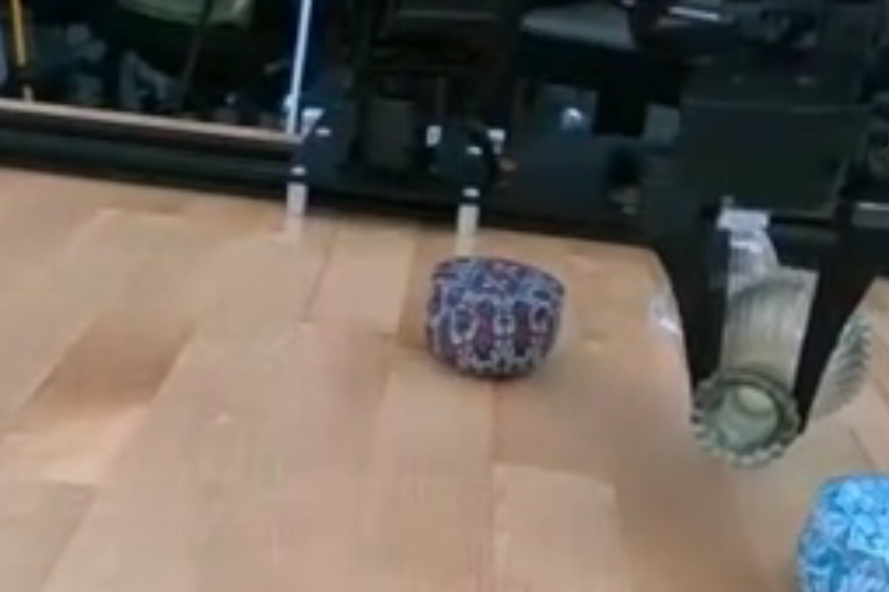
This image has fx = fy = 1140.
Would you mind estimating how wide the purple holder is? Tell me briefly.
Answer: The purple holder measures 6.2 cm across.
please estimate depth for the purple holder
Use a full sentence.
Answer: From the viewpoint of this photo, the purple holder is 50.9 cm away.
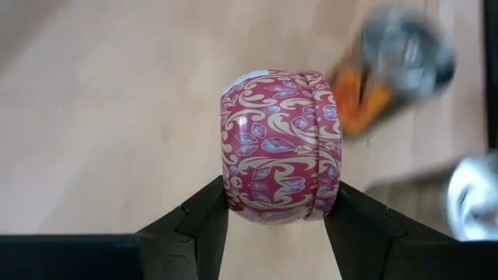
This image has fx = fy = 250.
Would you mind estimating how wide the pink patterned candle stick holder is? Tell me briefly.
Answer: The pink patterned candle stick holder measures 3.9 cm across.
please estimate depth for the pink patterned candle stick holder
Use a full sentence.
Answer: From the viewpoint of this photo, the pink patterned candle stick holder is 8.0 cm away.
